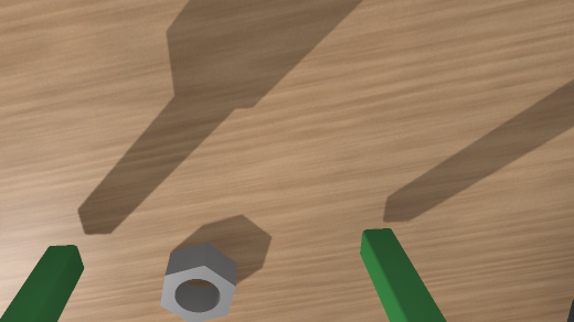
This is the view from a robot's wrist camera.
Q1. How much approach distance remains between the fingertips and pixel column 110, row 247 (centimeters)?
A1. 0.9 cm

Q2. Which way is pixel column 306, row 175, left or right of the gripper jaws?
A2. right

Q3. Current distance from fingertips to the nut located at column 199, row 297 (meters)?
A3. 0.028 m

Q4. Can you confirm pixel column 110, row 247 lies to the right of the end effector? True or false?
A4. false

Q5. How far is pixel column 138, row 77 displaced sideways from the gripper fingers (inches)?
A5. left: 0.9 in

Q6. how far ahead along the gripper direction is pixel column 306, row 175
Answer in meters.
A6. 0.008 m

